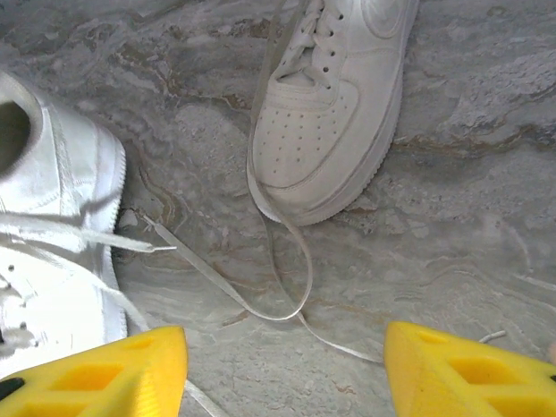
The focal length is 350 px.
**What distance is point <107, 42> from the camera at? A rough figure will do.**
18 in

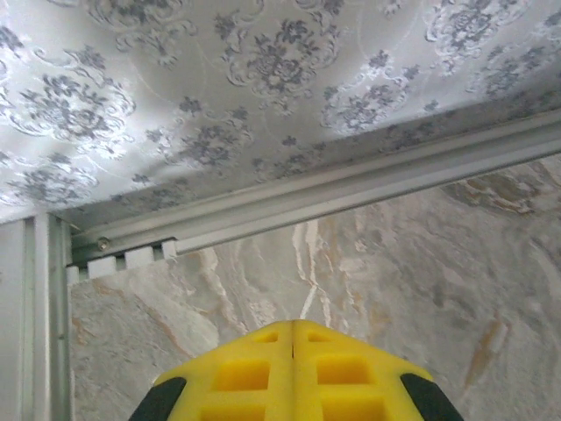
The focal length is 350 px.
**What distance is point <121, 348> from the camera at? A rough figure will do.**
9 in

